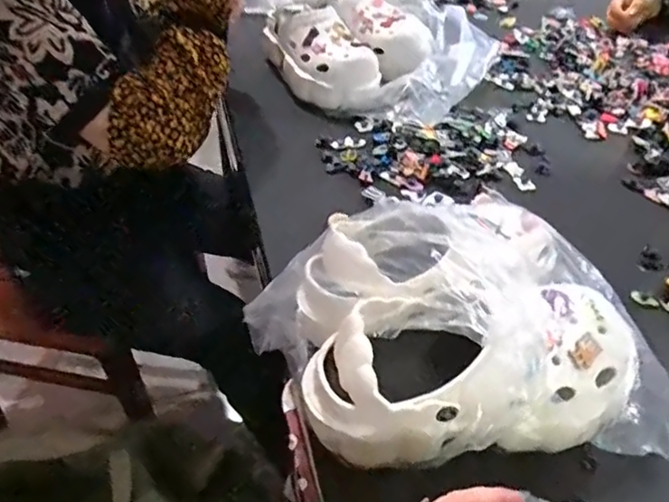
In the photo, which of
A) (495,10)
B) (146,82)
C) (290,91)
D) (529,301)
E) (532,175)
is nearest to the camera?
(529,301)

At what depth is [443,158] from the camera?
757mm

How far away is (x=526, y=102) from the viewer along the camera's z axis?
0.882 meters

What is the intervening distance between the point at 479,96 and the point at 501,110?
55mm

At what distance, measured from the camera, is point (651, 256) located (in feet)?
2.087

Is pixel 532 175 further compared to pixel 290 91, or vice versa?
pixel 290 91

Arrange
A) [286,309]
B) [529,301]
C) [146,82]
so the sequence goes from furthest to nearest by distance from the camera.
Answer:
[146,82] > [286,309] > [529,301]

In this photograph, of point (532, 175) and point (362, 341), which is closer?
point (362, 341)

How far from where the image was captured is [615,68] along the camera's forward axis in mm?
950

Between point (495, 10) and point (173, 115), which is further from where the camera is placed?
point (495, 10)

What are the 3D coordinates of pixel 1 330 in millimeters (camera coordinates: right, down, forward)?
(-593, 142, 1007)

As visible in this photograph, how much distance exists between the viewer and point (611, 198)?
0.719 meters

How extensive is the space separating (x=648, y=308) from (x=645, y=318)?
0.016 metres

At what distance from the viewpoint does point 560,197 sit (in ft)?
2.358

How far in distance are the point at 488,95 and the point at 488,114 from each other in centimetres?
6.7

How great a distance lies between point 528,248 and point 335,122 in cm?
38.4

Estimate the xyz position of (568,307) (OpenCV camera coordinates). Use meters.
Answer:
(0.184, 0.044, 0.454)

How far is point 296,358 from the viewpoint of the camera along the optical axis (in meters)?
0.479

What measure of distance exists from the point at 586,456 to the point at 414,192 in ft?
1.188

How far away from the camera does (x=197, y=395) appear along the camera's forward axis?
4.240 feet

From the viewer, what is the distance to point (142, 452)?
1.129 meters

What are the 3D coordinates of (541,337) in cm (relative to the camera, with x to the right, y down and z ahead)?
(15.5, 6.5, 43.1)

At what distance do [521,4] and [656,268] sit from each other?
82.2cm
